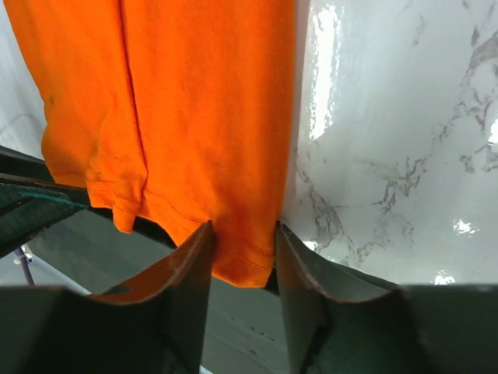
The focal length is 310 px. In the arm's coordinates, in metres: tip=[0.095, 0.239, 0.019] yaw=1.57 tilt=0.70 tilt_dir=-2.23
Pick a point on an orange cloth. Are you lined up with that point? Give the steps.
Orange cloth: at (166, 95)
Where the gripper would land if lowered vertically: (243, 230)
Error right in the image: about -0.045 m
Error up in the image: about 0.059 m
Image right, in the arm's axes = (cos(yaw), sin(yaw)) = (cos(1.57), sin(1.57)) = (0.001, 1.000)
Image up, in the arm's axes = (-sin(yaw), cos(yaw)) = (-1.000, 0.001)
Move = error right * image right + error up * image up = -0.045 * (0.001, 1.000) + 0.059 * (-1.000, 0.001) = (-0.059, -0.045) m
New position = tip + move = (0.095, 0.239) + (-0.059, -0.045) = (0.036, 0.194) m
Distance to move = sqrt((-0.059)^2 + (-0.045)^2) = 0.074 m
Lined up (within 0.02 m)? 0.074 >= 0.02, so no
